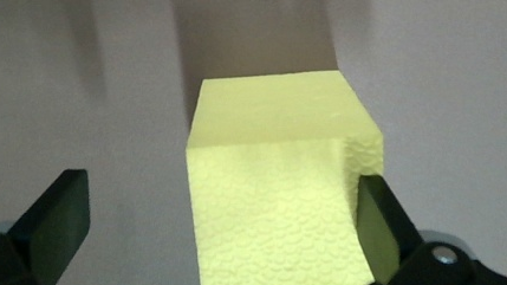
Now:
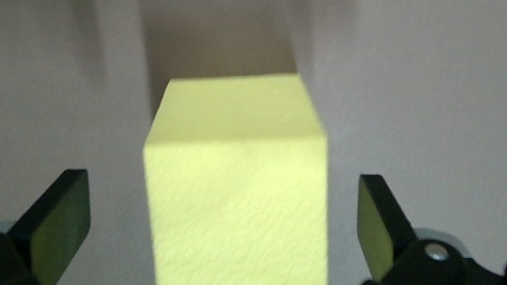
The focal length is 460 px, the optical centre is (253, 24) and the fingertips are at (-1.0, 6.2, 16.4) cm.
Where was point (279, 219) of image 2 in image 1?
[332, 223]
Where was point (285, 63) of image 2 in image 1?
[322, 60]
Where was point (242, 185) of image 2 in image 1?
[292, 187]
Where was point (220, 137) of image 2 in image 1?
[267, 137]
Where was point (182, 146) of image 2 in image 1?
[227, 147]
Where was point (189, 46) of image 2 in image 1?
[217, 45]
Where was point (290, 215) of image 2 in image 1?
[343, 219]
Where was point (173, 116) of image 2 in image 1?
[213, 116]
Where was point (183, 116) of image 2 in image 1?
[225, 116]
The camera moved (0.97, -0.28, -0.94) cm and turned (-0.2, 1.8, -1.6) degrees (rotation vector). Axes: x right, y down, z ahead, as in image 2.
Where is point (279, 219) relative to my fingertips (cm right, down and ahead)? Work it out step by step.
Same point in image 1: (332, 223)
Lens distortion: small
Corrected for the turn = (332, 223) rotated by (0.2, -1.8, 1.6) degrees = (312, 222)
Parallax in x = 312 - 279 = 33 px
Pixels from centre = 312 - 253 = 59 px
Depth = (focal length * move right - pixels from centre * move ahead) / parallax = (460 * 0.97 - 59 * (-0.94)) / 33 = (446.2 - (-55.46)) / 33 = 501.66 / 33 = 15.2 cm
Right of the camera = (x - centre x) * depth / focal length = (279 - 253) * 15.2 / 460 = 0.9 cm
Down from the camera = (y - centre y) * depth / focal length = (219 - 24) * 15.2 / 460 = 6.4 cm
From the fingertips = (right, down, depth) - fingertips = (0.9, 6.4, 15.2) - (-1.0, 6.2, 16.4) = (1.9, 0.2, -1.2) cm
Would the fingertips close on that exact spot? yes
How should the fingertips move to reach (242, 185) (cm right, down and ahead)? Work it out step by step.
Same point in image 1: (292, 187)
Lens distortion: small
Corrected for the turn = (292, 187) rotated by (0.2, -1.8, 1.6) degrees = (273, 186)
Parallax in x = 273 - 242 = 31 px
Pixels from centre = 273 - 253 = 20 px
Depth = (focal length * move right - pixels from centre * move ahead) / parallax = (460 * 0.97 - 20 * (-0.94)) / 31 = (446.2 - (-18.8)) / 31 = 465 / 31 = 15.0 cm
Right of the camera = (x - centre x) * depth / focal length = (242 - 253) * 15.0 / 460 = -0.4 cm
Down from the camera = (y - centre y) * depth / focal length = (185 - 24) * 15.0 / 460 = 5.2 cm
From the fingertips = (right, down, depth) - fingertips = (-0.4, 5.2, 15.0) - (-1.0, 6.2, 16.4) = (0.6, -1.0, -1.4) cm
Would the fingertips close on that exact spot? maybe
